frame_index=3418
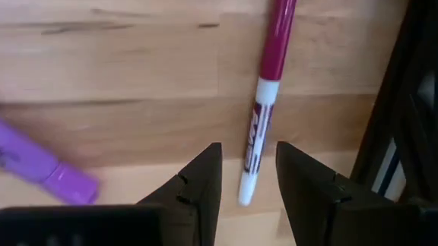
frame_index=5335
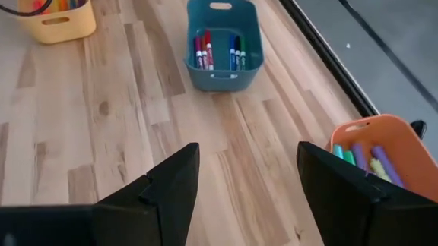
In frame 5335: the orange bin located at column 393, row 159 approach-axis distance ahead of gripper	10.7 inches
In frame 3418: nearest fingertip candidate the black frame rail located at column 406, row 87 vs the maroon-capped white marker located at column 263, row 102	the maroon-capped white marker
